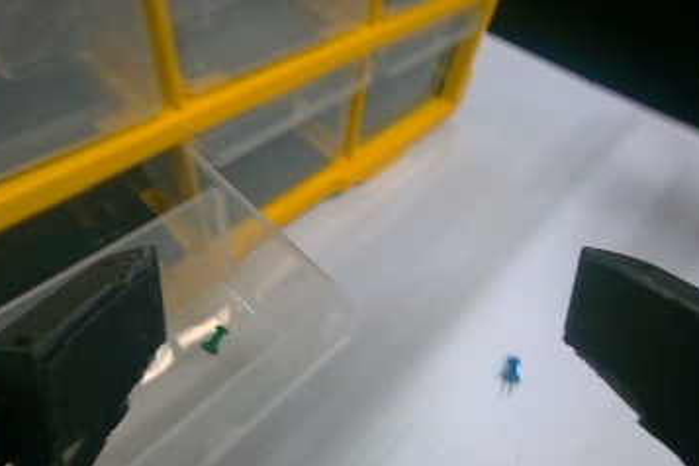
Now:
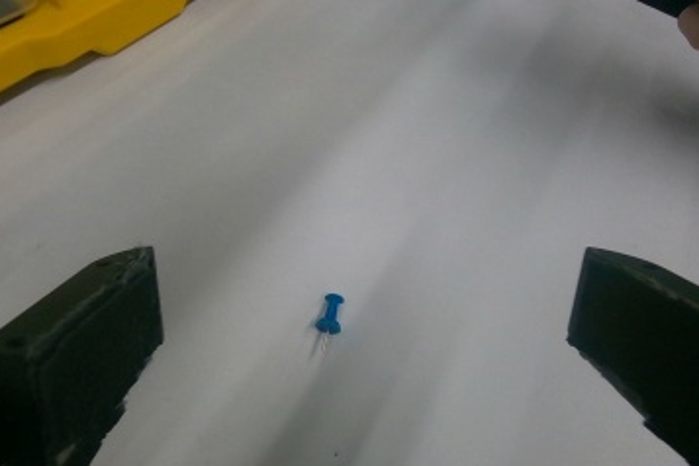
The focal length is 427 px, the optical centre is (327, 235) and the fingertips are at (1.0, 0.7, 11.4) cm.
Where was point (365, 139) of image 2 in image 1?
[529, 254]
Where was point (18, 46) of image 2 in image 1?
[329, 182]
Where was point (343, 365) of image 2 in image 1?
[521, 403]
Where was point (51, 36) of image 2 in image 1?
[345, 176]
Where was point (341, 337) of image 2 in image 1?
[520, 384]
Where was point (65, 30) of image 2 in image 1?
[351, 173]
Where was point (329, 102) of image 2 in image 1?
[503, 226]
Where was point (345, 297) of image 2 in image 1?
[521, 357]
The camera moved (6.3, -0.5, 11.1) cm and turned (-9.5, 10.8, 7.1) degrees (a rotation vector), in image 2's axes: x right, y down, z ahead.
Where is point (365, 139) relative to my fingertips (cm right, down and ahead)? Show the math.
Match in image 1: (529, 254)
Lens distortion: small
Corrected for the turn = (529, 254) rotated by (9.5, -10.8, -7.1) degrees = (436, 165)
Disparity in x = 436 − 365 = 71 px
Pixels from centre = 436 − 327 = 109 px
Depth = (focal length × move right − pixels from centre × move ahead) ÷ disparity = (427 × 6.3 − 109 × 11.1) ÷ 71 = (2690.1 − 1209.9) ÷ 71 = 1480.2 ÷ 71 = 20.8 cm
Right of the camera = (x − centre x) × depth ÷ focal length = (365 − 327) × 20.8 ÷ 427 = 1.9 cm
Down from the camera = (y − centre y) × depth ÷ focal length = (139 − 235) × 20.8 ÷ 427 = -4.7 cm
Offset = (right, down, depth) − fingertips = (1.9, -4.7, 20.8) − (1.0, 0.7, 11.4) = (0.9, -5.4, 9.4) cm
Between the fingers? no
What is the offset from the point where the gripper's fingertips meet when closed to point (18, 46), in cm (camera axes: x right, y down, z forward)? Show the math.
Match in image 1: (329, 182)
Lens distortion: small
Corrected for the turn = (329, 182) rotated by (9.5, -10.8, -7.1) degrees = (235, 111)
Disparity in x = 235 − 18 = 217 px
Pixels from centre = 235 − 327 = -92 px
Depth = (focal length × move right − pixels from centre × move ahead) ÷ disparity = (427 × 6.3 − (-92) × 11.1) ÷ 217 = (2690.1 − (-1021.2)) ÷ 217 = 3711.3 ÷ 217 = 17.1 cm
Right of the camera ≈ -12.5 cm
Down from the camera ≈ -7.7 cm
Offset = (right, down, depth) − fingertips = (-12.5, -7.7, 17.1) − (1.0, 0.7, 11.4) = (-13.5, -8.4, 5.7) cm
Between the fingers? no
